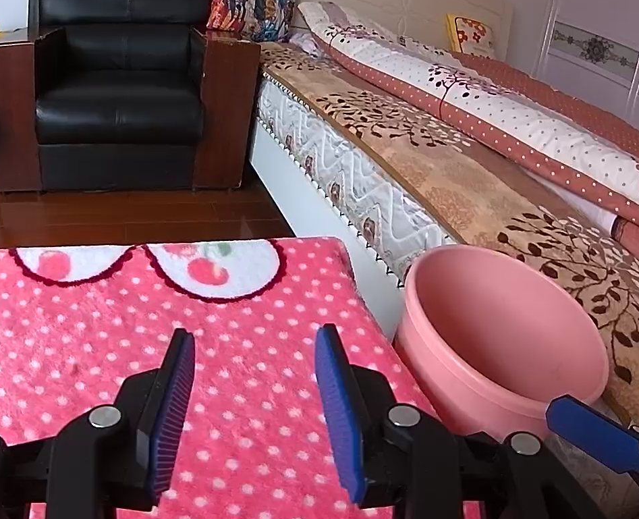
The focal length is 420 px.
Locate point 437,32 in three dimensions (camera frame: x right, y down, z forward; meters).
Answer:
(0.703, -1.231, 2.007)

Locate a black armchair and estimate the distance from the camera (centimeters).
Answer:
(117,98), 112.8 centimeters

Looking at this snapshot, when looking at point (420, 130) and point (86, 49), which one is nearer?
point (420, 130)

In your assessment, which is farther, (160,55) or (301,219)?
(160,55)

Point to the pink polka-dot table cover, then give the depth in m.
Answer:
(49, 326), 0.253 m

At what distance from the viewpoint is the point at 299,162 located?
1086 mm

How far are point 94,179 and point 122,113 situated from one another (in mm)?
251

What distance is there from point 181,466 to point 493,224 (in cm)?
51.5

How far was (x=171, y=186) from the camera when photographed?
1.36 metres

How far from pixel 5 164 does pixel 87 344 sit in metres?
1.24

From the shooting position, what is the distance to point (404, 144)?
0.76 metres

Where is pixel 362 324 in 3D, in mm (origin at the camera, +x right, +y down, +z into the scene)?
(35, 53, 335)

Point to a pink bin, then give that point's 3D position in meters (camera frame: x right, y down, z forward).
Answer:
(502, 337), at (0.221, 0.095, 0.460)

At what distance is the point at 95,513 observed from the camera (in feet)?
0.17

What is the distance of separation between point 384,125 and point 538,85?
4.563 feet

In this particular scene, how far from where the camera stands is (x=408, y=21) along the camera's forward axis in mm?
1906

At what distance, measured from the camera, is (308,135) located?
1.04 meters

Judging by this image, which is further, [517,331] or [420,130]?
[420,130]

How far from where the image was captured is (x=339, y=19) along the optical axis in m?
1.43

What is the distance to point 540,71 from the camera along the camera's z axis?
257.4 cm

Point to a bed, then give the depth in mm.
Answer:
(488,164), 752 mm
